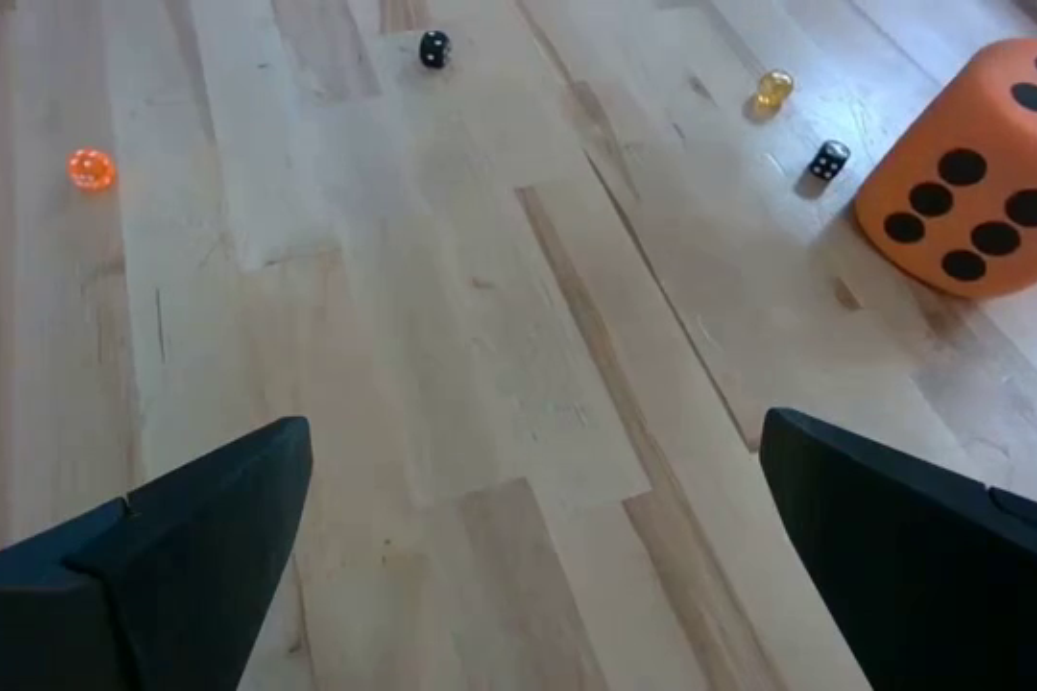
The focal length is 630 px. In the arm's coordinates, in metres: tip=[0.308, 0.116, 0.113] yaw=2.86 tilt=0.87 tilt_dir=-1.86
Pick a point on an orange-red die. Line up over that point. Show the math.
Orange-red die: at (986, 164)
Where the gripper would land: (519, 570)
Gap right in the picture ≈ 0.191 m
Gap up in the picture ≈ 0.148 m
Picture right, in the arm's axes = (cos(yaw), sin(yaw)) = (cos(2.86), sin(2.86)) = (-0.961, 0.278)
Picture up, in the arm's axes = (-sin(yaw), cos(yaw)) = (-0.278, -0.961)
Move = gap right × picture right + gap up × picture up = 0.191 × (-0.961, 0.278) + 0.148 × (-0.278, -0.961) = (-0.225, -0.089) m
Target = tip + move = (0.308, 0.116) + (-0.225, -0.089) = (0.083, 0.027) m
Distance to move = √((-0.225)² + (-0.089)²) = 0.242 m
Lined up to begin with (within 0.02 m)? 0.242 ≥ 0.02, so no
